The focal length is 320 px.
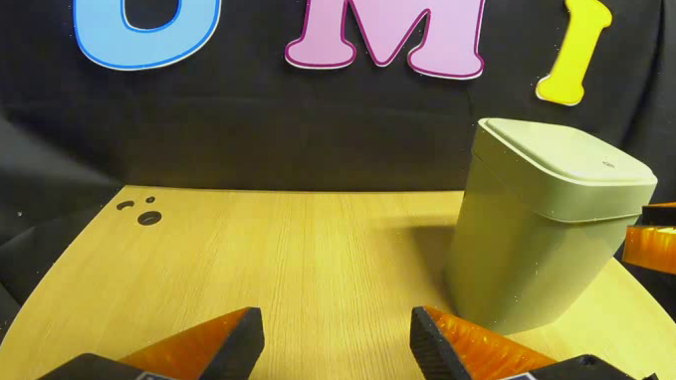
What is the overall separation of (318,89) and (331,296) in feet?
1.223

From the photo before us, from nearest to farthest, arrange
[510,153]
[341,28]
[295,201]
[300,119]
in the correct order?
[510,153], [341,28], [300,119], [295,201]

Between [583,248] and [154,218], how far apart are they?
27.57 inches

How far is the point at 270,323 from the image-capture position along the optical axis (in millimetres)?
389

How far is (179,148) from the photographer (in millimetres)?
548

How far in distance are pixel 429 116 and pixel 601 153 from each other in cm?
33.6

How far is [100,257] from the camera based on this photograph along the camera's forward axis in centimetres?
43.9

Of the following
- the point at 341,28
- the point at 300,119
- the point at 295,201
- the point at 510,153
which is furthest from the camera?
the point at 295,201

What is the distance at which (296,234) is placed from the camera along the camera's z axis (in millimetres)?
571

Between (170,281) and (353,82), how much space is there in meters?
0.472

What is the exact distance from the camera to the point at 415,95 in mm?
530

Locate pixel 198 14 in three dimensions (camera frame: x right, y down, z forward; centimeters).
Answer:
(-21.0, -29.5, 37.4)

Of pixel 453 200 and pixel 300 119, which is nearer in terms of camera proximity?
pixel 300 119

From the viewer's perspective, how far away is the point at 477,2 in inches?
16.03

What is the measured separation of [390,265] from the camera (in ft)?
1.688

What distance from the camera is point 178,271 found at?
1.487 feet

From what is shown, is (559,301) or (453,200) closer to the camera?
(559,301)

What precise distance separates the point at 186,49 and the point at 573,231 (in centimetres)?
57.3

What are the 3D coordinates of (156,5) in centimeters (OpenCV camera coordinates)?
(-27.7, -31.3, 34.7)

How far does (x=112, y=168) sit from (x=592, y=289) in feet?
3.290

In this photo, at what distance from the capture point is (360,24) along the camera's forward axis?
42.6 centimetres

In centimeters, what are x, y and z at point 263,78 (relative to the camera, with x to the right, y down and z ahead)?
(-12.1, -20.4, 47.4)
